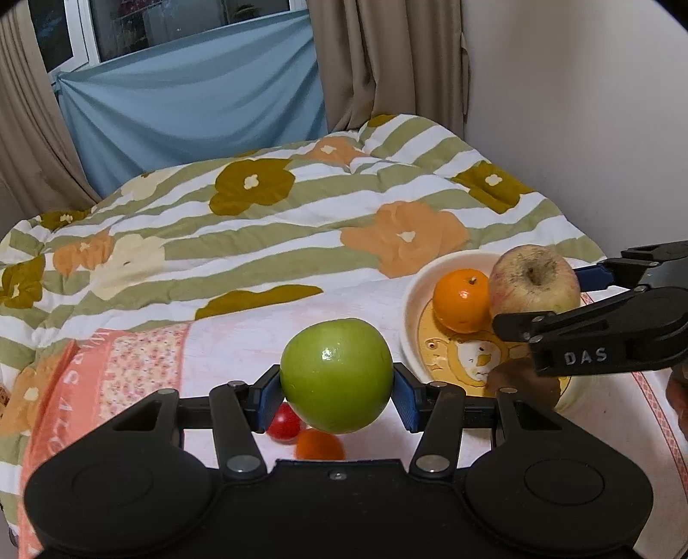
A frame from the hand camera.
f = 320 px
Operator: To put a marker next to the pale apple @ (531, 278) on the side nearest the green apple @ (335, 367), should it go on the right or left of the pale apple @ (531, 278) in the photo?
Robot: Left.
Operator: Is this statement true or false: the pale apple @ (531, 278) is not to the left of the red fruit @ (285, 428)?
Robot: True.
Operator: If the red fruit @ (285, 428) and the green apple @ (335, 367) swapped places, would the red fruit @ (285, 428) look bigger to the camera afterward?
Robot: Yes.
